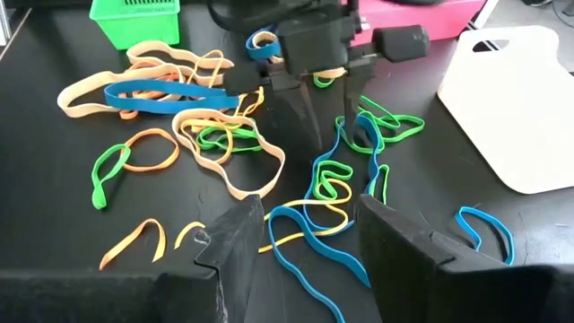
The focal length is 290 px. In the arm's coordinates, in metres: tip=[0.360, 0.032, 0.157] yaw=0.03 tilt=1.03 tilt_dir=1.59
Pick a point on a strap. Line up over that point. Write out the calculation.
Strap: at (190, 117)
Where the gripper would land: (294, 306)
Error right in the picture ≈ -0.119 m
Error up in the picture ≈ 0.196 m
Picture right, in the arm's axes = (cos(yaw), sin(yaw)) = (cos(0.03), sin(0.03)) = (1.000, 0.030)
Picture up, in the arm's axes = (-sin(yaw), cos(yaw)) = (-0.030, 1.000)
Move = error right × picture right + error up × picture up = -0.119 × (1.000, 0.030) + 0.196 × (-0.030, 1.000) = (-0.125, 0.192) m
Goal = tip + move = (0.360, 0.032) + (-0.125, 0.192) = (0.235, 0.224) m
Length of the move = √((-0.125)² + 0.192²) = 0.229 m
Already lined up (within 0.02 m)? 0.229 ≥ 0.02, so no
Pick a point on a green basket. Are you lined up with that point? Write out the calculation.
Green basket: at (134, 21)
Where the gripper would land: (294, 306)
Error right in the picture ≈ -0.212 m
Error up in the picture ≈ 0.333 m
Picture right, in the arm's axes = (cos(yaw), sin(yaw)) = (cos(0.03), sin(0.03)) = (1.000, 0.030)
Picture up, in the arm's axes = (-sin(yaw), cos(yaw)) = (-0.030, 1.000)
Move = error right × picture right + error up × picture up = -0.212 × (1.000, 0.030) + 0.333 × (-0.030, 1.000) = (-0.222, 0.327) m
Goal = tip + move = (0.360, 0.032) + (-0.222, 0.327) = (0.138, 0.359) m
Length of the move = √((-0.222)² + 0.327²) = 0.395 m
Lined up (within 0.02 m)? 0.395 ≥ 0.02, so no
